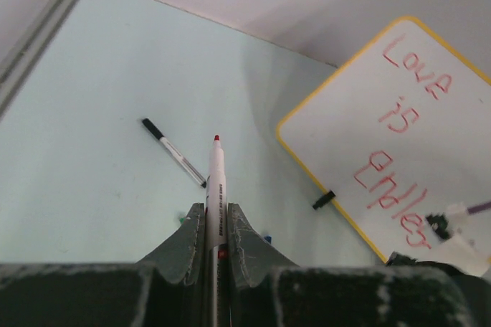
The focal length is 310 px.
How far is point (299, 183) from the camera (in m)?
0.52
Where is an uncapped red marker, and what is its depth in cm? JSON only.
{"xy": [215, 176], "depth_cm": 15.3}
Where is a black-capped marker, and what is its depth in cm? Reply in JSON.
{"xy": [175, 152], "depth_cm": 46.1}
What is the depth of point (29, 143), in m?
0.41
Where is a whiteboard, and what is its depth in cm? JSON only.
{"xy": [461, 143], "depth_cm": 43.8}
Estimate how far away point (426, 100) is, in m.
0.45
